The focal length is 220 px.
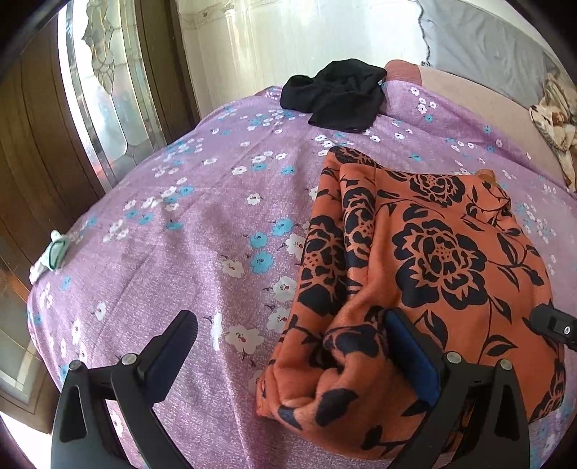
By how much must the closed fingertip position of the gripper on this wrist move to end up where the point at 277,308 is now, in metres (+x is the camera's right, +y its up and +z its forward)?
(-0.007, -0.007, 0.019)

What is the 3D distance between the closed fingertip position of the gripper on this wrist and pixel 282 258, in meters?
0.056

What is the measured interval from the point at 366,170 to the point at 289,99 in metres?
0.391

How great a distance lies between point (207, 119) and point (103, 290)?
60.9cm

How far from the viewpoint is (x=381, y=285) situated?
0.102 m

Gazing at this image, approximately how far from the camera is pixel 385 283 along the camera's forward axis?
0.103 metres

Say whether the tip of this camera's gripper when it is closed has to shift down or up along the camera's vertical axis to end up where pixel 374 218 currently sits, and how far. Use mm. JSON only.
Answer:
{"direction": "up", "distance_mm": 54}

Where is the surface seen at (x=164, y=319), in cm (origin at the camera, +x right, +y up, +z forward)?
(-9.5, -5.6, 14.6)

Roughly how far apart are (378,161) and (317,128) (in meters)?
0.174

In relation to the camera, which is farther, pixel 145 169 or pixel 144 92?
pixel 144 92

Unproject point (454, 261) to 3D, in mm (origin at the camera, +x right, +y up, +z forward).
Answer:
(104, -9, 109)

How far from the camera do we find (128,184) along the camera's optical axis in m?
0.345

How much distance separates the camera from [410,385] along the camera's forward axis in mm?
75

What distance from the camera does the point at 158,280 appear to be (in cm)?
17.4

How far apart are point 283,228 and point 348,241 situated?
9.1cm

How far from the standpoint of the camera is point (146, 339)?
0.134 meters

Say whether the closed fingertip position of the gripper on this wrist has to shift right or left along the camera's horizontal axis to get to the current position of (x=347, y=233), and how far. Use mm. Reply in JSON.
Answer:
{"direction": "right", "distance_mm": 36}

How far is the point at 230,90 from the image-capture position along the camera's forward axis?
0.838 m

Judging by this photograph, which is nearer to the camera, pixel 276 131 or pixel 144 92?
pixel 276 131

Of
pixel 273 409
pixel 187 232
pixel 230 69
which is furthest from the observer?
pixel 230 69

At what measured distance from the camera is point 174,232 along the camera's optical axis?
0.217 m

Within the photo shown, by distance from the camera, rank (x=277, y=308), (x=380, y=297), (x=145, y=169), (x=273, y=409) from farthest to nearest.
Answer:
1. (x=145, y=169)
2. (x=277, y=308)
3. (x=380, y=297)
4. (x=273, y=409)

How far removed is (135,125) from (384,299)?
3.130 ft

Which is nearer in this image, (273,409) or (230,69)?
(273,409)

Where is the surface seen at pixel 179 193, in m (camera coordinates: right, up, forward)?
(-0.153, 0.077, 0.282)

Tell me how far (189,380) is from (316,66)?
974 mm

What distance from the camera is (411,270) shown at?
10.6 cm
